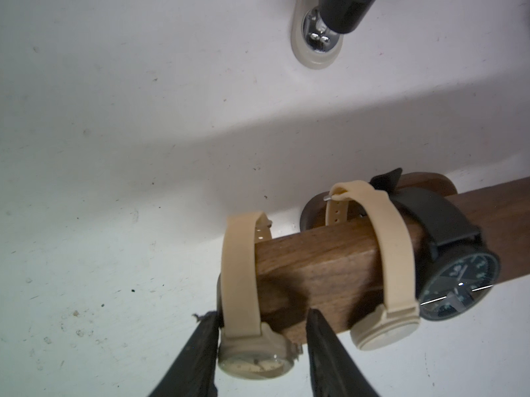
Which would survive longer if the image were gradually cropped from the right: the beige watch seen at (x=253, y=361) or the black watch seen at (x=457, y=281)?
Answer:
the beige watch
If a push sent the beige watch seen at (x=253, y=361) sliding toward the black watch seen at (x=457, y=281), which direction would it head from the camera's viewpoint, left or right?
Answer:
right
